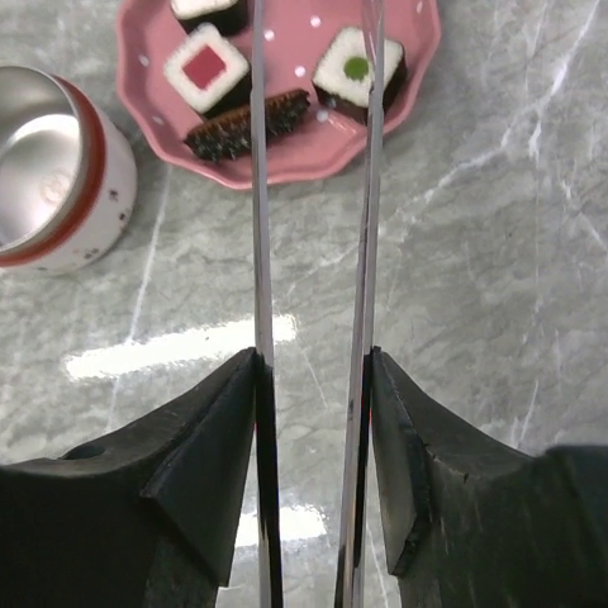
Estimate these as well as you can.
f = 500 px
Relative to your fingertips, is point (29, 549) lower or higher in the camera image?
lower
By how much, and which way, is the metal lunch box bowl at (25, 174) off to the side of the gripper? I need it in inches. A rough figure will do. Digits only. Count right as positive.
-8
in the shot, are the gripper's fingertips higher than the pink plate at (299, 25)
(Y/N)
N
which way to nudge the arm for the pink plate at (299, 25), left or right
left
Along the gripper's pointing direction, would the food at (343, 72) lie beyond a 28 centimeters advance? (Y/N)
N
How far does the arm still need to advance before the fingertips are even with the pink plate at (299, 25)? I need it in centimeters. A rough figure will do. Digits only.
24
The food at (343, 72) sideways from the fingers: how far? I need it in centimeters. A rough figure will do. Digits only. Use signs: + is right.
+1
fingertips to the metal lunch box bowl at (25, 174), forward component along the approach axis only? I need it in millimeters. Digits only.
186
